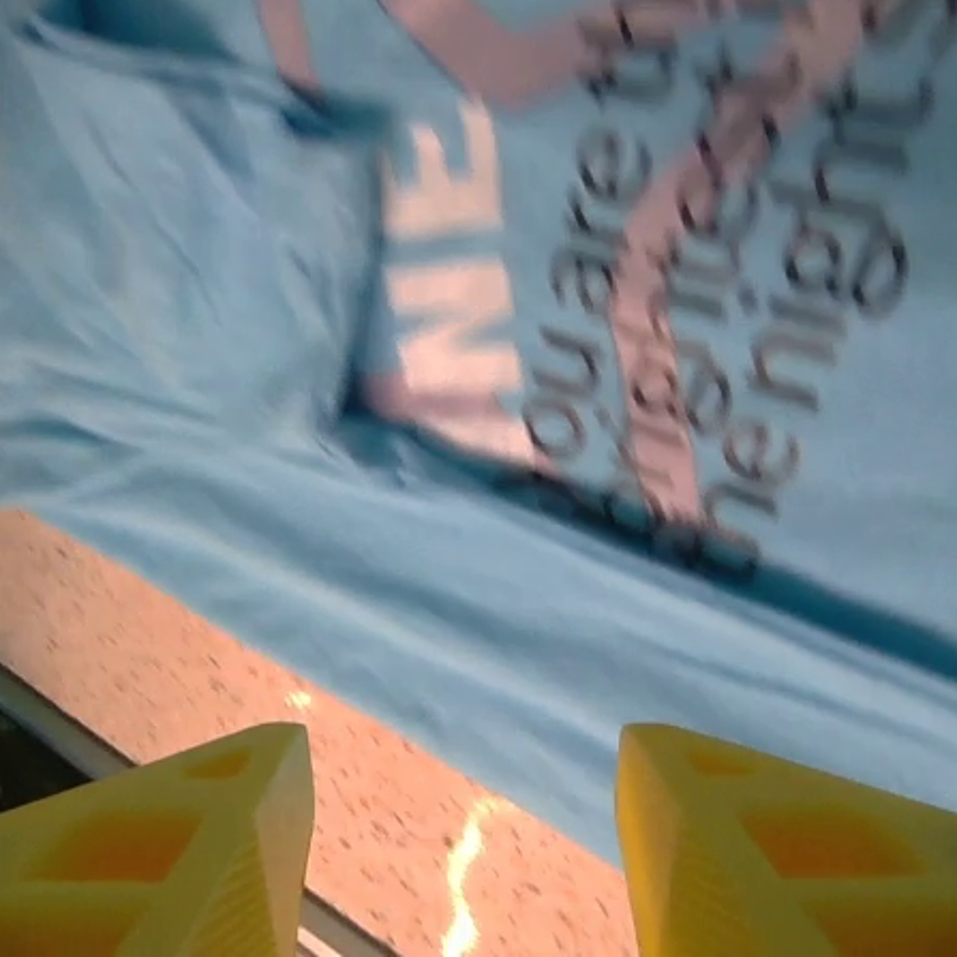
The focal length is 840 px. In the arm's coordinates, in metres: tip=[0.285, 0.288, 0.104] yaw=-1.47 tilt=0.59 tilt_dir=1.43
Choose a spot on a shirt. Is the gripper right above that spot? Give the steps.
Shirt: pixel (876, 572)
Spot straight below the gripper: (719, 491)
Error right in the picture ≈ 0.030 m
Error up in the picture ≈ -0.011 m
Picture right, in the arm's axes = (cos(yaw), sin(yaw)) = (cos(-1.47), sin(-1.47)) = (0.101, -0.995)
Picture up, in the arm's axes = (-sin(yaw), cos(yaw)) = (0.995, 0.101)
Move = error right * picture right + error up * picture up = 0.030 * (0.101, -0.995) + (-0.011) * (0.995, 0.101) = (-0.008, -0.031) m
Goal = tip + move = (0.285, 0.288) + (-0.008, -0.031) = (0.277, 0.257) m
Distance to move = sqrt((-0.008)^2 + (-0.031)^2) = 0.032 m
Lined up (within 0.02 m)? 0.032 >= 0.02, so no
